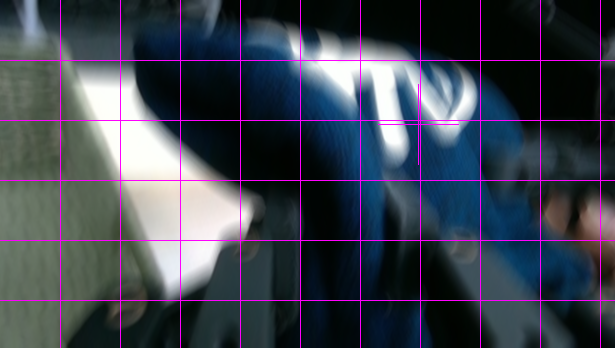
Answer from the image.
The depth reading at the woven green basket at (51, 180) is 0.28 metres.
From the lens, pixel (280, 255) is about 0.08 metres away.
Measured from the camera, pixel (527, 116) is 1.31 metres away.
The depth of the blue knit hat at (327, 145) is 0.08 metres.
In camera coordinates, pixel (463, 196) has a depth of 0.14 metres.
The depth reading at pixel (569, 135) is 0.22 metres.
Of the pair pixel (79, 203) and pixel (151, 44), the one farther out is pixel (79, 203).
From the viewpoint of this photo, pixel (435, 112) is 0.15 metres away.
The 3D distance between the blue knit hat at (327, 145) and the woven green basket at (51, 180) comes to 0.31 metres.
